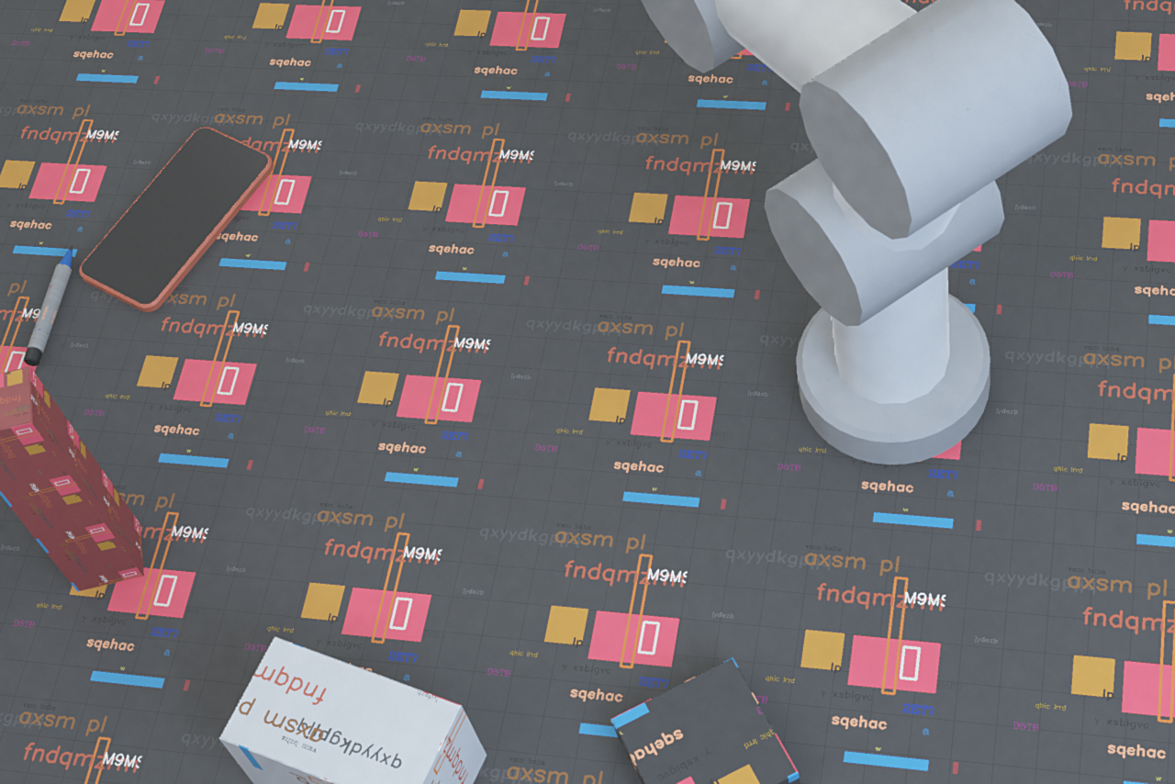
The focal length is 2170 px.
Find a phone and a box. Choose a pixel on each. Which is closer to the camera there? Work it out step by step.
Phone: pixel (176, 218), depth ≈ 150.6 cm
Box: pixel (62, 488), depth ≈ 127.0 cm
Compare the depths: 127.0 < 150.6
Closer to the camera: box
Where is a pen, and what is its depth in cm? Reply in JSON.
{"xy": [49, 310], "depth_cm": 147.9}
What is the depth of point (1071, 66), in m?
1.467
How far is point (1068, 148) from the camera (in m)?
1.432
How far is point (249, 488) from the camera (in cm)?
139.2
